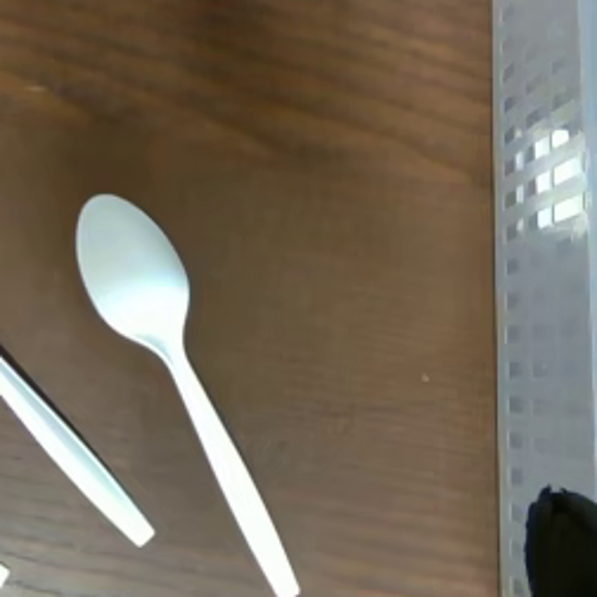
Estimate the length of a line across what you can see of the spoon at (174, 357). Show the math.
Real span ≈ 17.1 cm
Edges: (94, 197), (293, 595)
Span in pixels = √((293 - 94)² + (595 - 197)²) = 445 px
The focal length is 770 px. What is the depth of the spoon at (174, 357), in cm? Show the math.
Depth = focal length × real span / span in pixels = 770 × 17.1 / 445 = 29.6 cm
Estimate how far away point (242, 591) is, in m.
0.289
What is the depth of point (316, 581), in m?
0.292
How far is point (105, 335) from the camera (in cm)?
29.7
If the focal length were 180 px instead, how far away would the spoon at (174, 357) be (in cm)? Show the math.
Depth = focal length × real span / span in pixels = 180 × 17.1 / 445 = 6.9 cm
